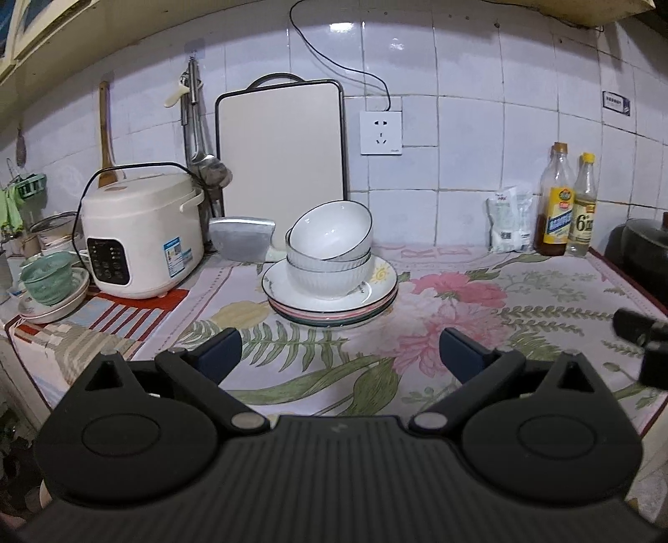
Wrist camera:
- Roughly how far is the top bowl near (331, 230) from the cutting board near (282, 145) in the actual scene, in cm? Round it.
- 26 centimeters
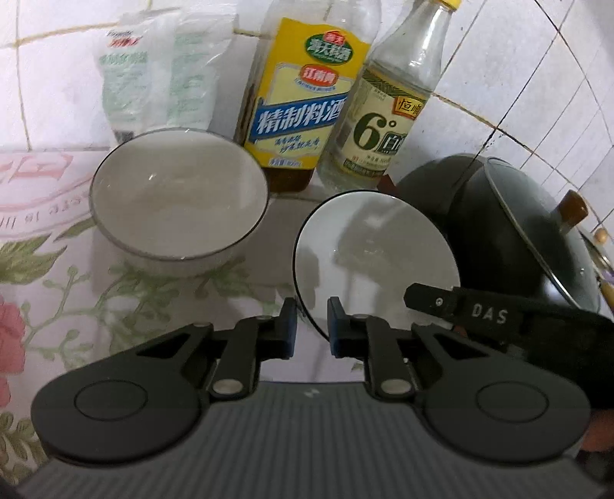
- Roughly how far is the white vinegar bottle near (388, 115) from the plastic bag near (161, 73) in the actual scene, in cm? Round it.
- 20 centimeters
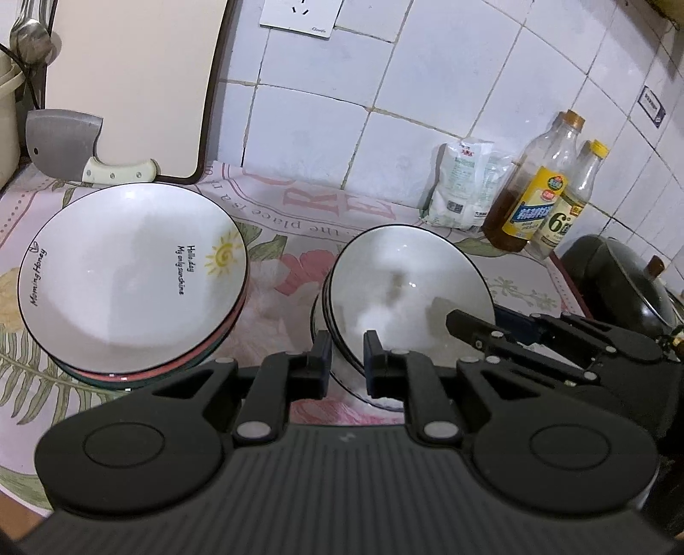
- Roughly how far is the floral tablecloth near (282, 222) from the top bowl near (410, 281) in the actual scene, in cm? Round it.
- 20 centimeters
